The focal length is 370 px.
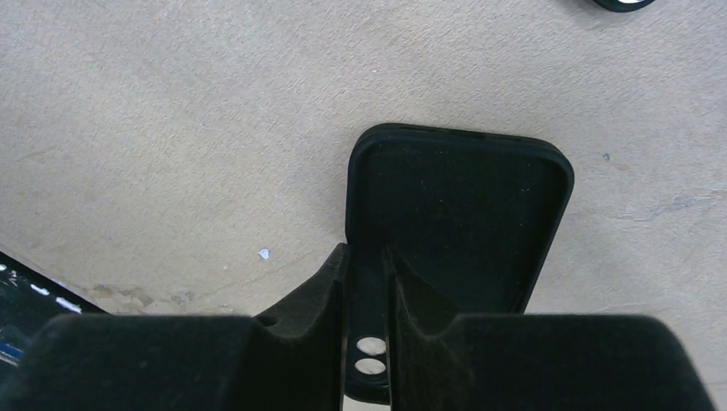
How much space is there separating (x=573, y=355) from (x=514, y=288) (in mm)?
135

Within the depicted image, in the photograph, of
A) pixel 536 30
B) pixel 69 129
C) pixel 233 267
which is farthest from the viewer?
pixel 233 267

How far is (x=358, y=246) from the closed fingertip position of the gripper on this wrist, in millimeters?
4

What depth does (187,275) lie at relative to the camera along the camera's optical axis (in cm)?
17.4

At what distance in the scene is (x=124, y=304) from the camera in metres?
0.188

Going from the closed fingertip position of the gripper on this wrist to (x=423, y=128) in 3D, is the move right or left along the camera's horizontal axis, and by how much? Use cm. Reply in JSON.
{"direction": "right", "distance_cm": 2.0}

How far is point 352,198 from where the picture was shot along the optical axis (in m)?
0.139

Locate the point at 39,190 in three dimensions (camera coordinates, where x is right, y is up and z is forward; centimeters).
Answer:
(-13.9, 0.9, 15.4)

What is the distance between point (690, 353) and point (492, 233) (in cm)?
12.6

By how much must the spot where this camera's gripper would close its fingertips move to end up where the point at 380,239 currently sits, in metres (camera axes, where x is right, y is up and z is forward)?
(0.006, 0.004, 0.001)

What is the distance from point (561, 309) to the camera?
6.61 inches

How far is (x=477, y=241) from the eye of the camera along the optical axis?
14.7 cm

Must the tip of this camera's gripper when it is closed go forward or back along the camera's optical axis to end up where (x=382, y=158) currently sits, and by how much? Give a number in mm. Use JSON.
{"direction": "back", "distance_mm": 18}

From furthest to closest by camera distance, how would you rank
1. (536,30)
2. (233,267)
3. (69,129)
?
(233,267)
(69,129)
(536,30)

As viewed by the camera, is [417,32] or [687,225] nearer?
[417,32]

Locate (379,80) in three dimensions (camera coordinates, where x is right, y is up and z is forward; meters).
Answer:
(0.003, 0.043, 0.121)

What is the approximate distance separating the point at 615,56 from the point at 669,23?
15 millimetres

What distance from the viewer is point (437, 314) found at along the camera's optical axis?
78mm

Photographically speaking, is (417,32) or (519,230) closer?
(417,32)

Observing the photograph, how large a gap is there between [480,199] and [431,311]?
6.9 centimetres

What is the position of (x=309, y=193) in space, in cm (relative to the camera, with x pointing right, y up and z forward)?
(-2.4, 0.7, 14.5)

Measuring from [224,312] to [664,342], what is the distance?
187mm

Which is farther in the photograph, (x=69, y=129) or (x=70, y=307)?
(x=70, y=307)

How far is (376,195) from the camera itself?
14.0cm

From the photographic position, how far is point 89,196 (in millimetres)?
154

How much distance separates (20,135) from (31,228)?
4.8cm

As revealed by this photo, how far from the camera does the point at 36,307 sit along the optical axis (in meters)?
0.190
